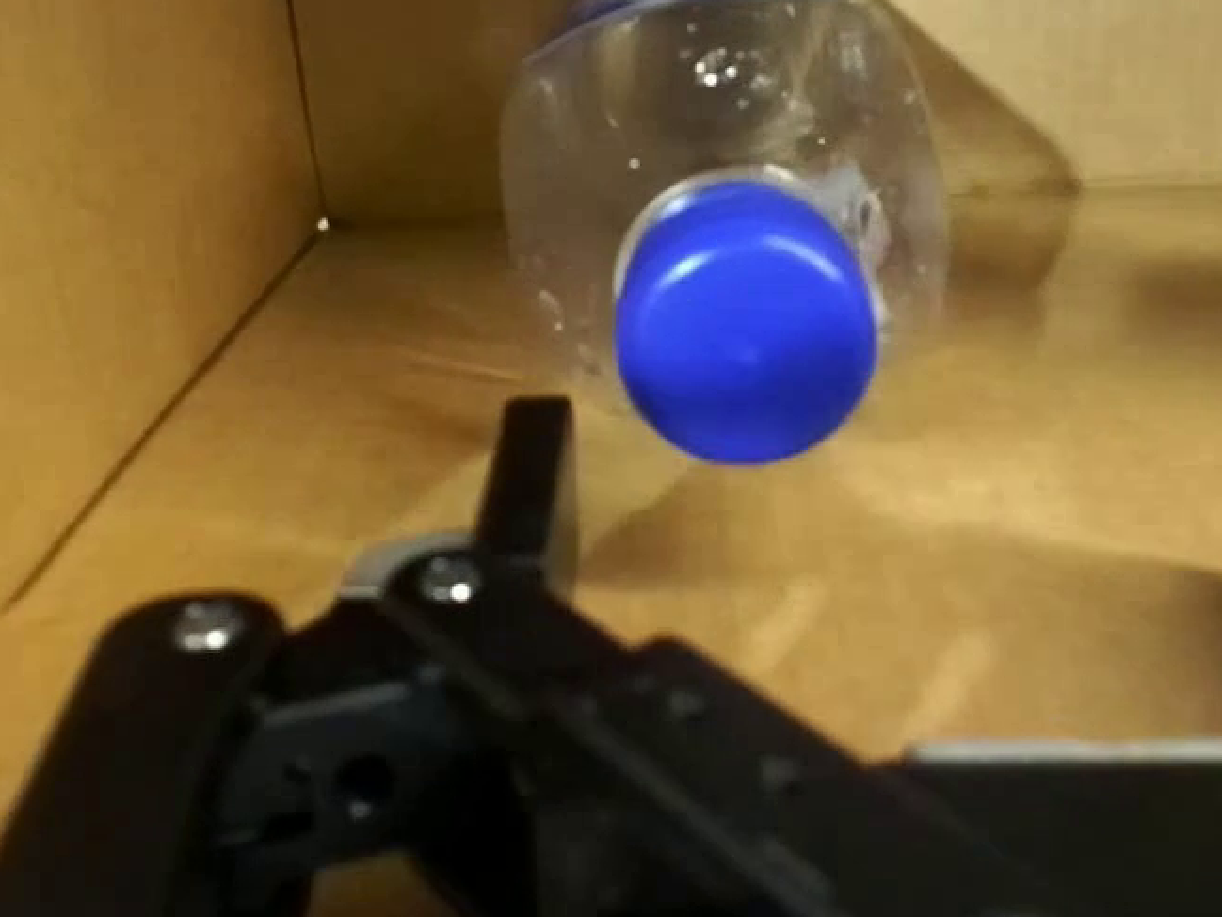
<question>will need to grip the blue cap, how wide is it
A: 4 cm
B: 3 cm</question>
<answer>B: 3 cm</answer>
